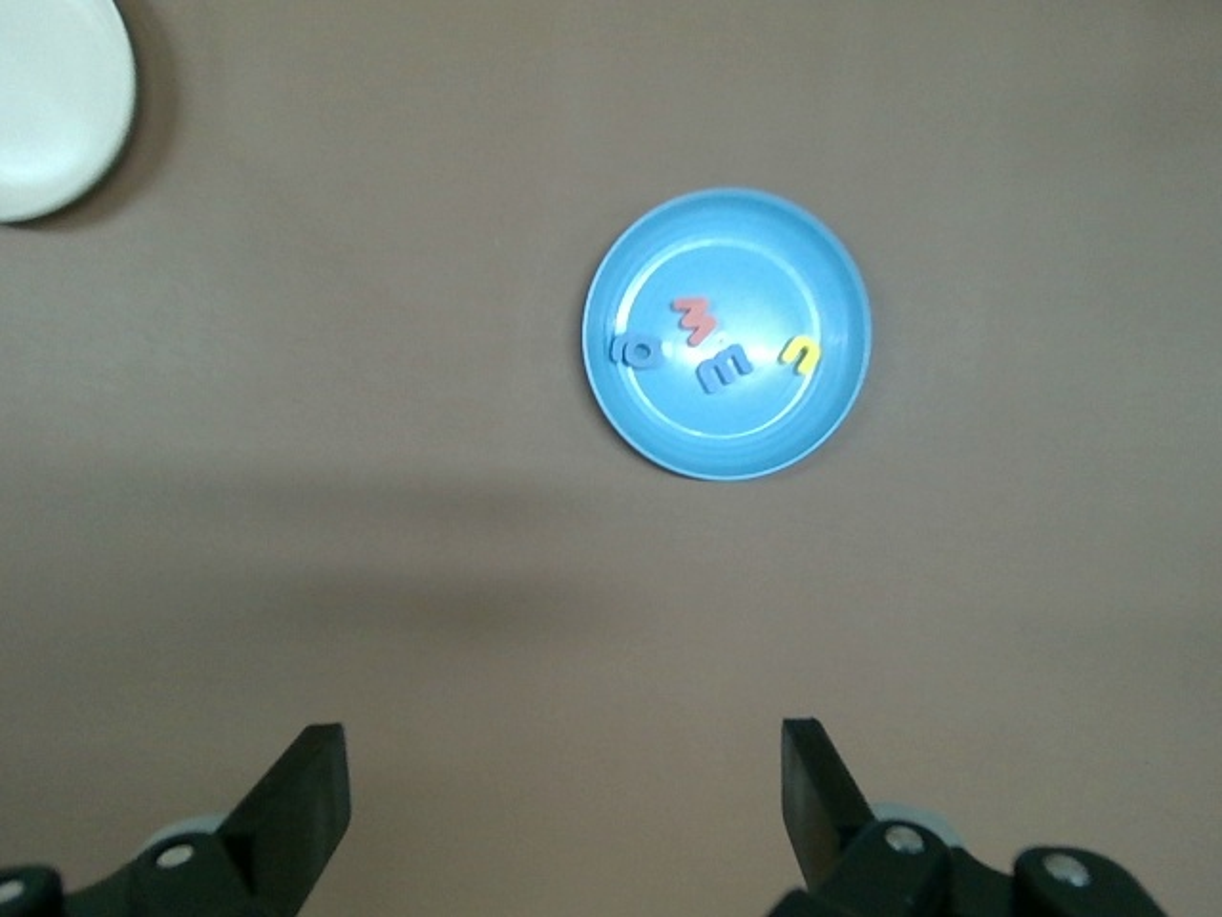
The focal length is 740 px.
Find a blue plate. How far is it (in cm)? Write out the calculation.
Position in the image: (728, 306)
Opposite edges: (624, 437), (829, 232)
Span in the image = sqrt((829 - 624)^2 + (437 - 232)^2) = 290 px
Real span: about 19.7 cm
Distance from the camera = focal length * real span / span in the image = 740 * 19.7 / 290 = 50.3 cm
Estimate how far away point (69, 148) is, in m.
0.507
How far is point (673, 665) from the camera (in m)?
0.540
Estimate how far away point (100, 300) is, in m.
0.524
